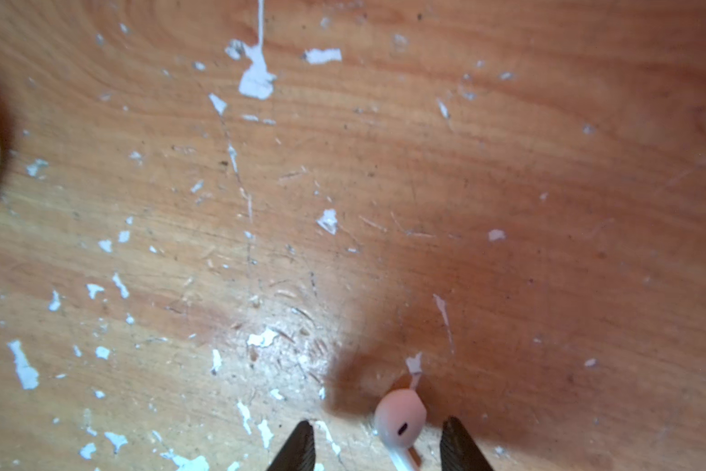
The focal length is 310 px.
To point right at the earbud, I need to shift 0.8 cm right and 0.5 cm up.
